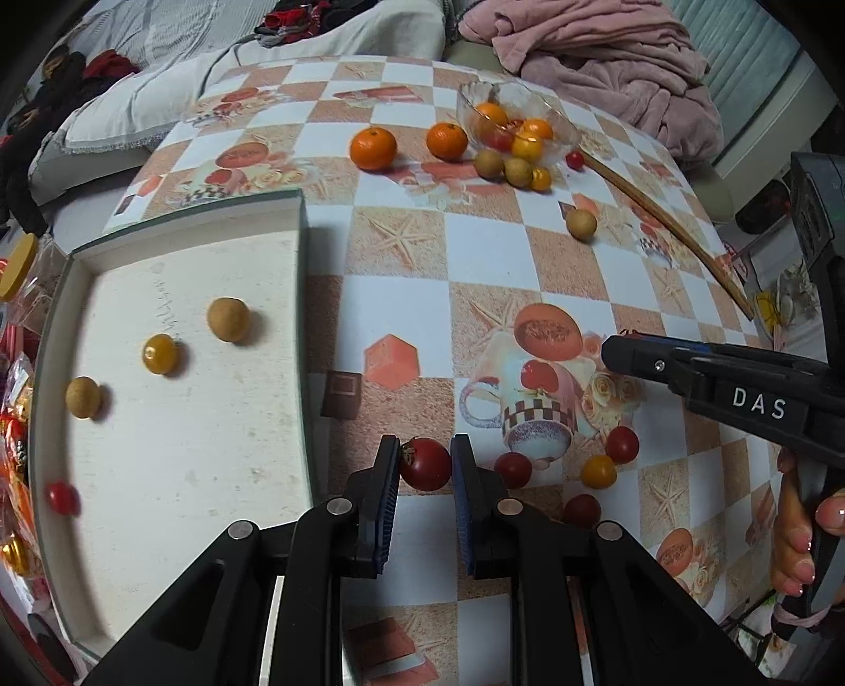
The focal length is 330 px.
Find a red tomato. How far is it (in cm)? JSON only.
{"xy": [425, 465], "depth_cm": 10.7}
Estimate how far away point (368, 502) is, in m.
0.076
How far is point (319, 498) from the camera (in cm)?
14.2
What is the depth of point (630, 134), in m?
0.370
